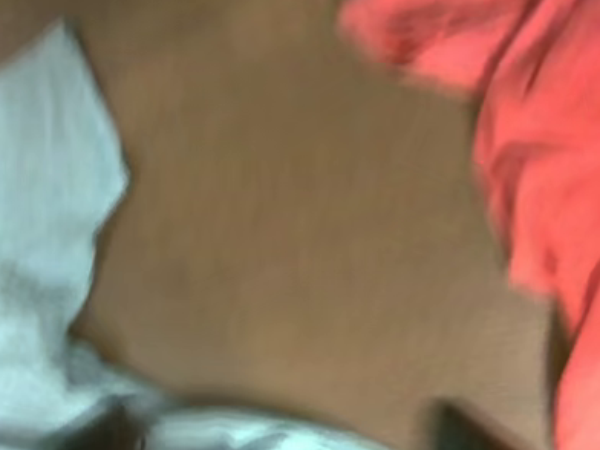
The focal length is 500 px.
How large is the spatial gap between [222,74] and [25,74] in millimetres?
168

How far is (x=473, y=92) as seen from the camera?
27.7 cm

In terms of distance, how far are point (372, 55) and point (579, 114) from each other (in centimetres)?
11.3

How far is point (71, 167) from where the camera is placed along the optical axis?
364 millimetres

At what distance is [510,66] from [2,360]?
0.435 m

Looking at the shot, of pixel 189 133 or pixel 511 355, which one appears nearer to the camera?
pixel 511 355

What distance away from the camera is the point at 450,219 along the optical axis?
0.288 metres

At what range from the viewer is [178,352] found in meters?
0.354

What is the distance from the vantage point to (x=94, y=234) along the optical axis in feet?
1.193

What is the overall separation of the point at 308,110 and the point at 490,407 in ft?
0.681

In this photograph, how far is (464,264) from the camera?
0.288m

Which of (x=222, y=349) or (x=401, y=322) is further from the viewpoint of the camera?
(x=222, y=349)

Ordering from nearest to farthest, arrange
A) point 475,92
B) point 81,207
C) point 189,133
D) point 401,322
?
point 475,92
point 401,322
point 189,133
point 81,207

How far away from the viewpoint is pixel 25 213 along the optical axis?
38.2 cm

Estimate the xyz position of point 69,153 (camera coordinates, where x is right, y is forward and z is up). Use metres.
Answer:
(-0.171, 0.364, 0.053)

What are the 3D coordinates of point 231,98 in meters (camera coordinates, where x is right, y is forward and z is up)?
(-0.044, 0.321, 0.081)

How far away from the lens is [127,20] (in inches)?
13.32

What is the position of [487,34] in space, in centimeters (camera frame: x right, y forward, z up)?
(9.6, 26.1, 9.8)

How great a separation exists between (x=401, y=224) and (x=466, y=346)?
8.1 centimetres

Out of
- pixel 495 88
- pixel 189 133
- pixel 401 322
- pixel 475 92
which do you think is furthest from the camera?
pixel 189 133

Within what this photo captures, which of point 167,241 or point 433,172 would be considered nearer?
point 433,172

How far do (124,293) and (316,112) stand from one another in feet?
0.631

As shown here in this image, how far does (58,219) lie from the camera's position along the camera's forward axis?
14.65 inches
